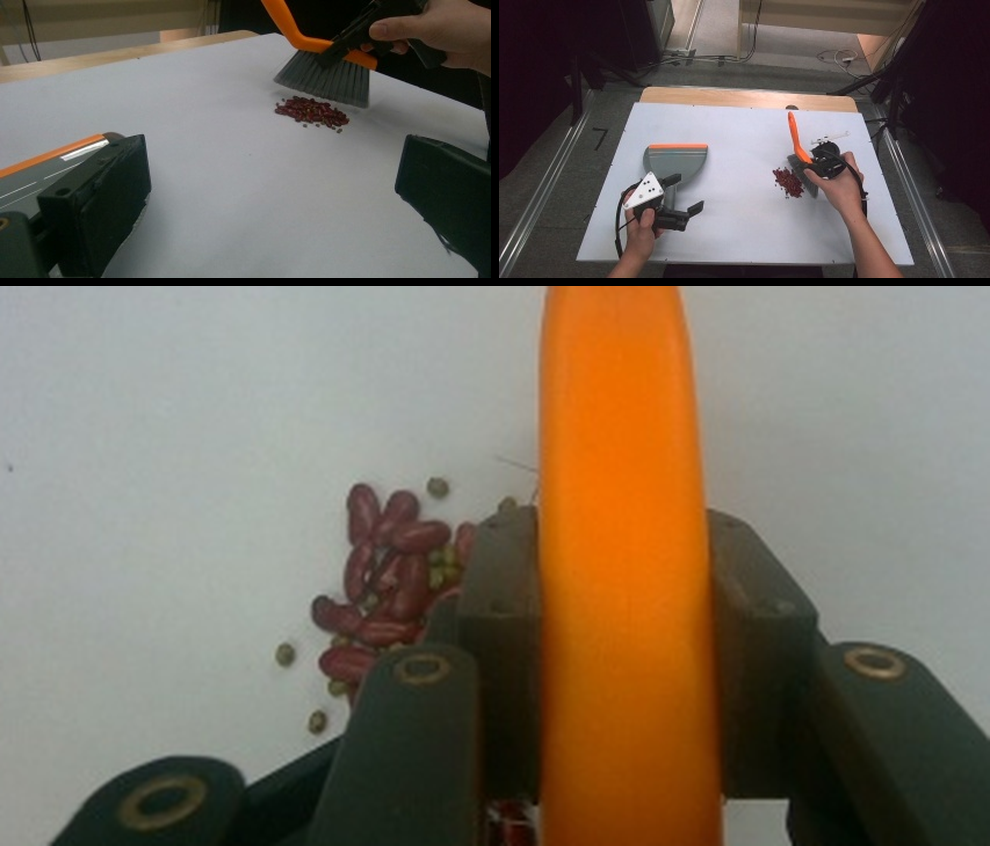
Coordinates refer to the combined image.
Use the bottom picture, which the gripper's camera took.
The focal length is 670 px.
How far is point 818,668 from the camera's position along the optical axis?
0.070m

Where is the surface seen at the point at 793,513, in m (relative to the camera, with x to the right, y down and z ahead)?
(0.077, -0.014, 0.166)

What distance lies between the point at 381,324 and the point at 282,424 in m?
0.040

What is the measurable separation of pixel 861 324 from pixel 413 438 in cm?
12.8

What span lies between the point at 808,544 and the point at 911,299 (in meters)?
0.080

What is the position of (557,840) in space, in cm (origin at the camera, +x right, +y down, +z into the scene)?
(0.7, 3.2, 7.7)

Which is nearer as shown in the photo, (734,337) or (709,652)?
(709,652)

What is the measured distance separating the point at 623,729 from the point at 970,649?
0.125 m

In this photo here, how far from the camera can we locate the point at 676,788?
7.5 cm

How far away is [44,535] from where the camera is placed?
0.193m

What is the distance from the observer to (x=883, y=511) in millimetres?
163

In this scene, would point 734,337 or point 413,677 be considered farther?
point 734,337

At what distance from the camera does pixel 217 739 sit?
0.561 feet

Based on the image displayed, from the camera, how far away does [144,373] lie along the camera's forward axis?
0.203 meters

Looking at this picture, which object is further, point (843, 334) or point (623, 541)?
point (843, 334)

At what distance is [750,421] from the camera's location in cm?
17.4

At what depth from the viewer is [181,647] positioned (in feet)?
0.587
